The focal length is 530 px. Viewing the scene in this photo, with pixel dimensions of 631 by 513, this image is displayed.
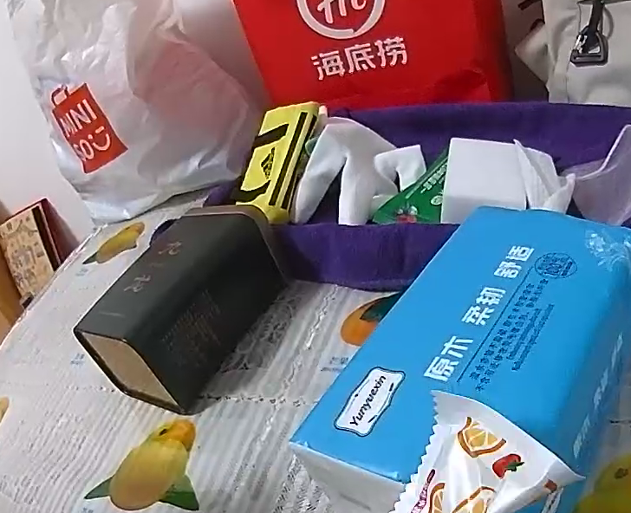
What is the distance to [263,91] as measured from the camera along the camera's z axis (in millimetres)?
588

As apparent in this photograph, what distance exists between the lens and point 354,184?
379 millimetres

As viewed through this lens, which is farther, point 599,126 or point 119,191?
point 119,191

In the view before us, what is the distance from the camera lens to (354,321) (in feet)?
1.006

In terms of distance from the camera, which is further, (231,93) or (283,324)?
(231,93)

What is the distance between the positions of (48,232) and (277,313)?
2.463 ft

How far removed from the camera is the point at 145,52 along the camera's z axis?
490mm

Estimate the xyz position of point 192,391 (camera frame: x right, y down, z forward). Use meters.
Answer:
(-0.073, 0.073, 0.299)

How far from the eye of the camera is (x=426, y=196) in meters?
0.367

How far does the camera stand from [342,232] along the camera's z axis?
323 millimetres

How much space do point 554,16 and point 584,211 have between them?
0.221m

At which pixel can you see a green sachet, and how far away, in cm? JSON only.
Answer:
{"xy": [415, 203], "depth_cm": 36.2}

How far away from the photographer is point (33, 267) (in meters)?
0.931

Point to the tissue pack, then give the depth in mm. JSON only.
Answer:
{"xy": [484, 351], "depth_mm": 172}

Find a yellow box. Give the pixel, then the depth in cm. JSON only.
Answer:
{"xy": [278, 159], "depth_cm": 41.0}

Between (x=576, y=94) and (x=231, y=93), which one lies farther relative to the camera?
(x=231, y=93)

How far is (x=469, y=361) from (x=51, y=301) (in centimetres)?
50.3

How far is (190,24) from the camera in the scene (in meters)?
0.636

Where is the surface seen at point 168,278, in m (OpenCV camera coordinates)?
(-0.085, 0.009, 0.303)

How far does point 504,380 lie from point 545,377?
0.045 feet

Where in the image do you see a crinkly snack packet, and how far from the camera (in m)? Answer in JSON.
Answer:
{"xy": [459, 499], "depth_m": 0.111}
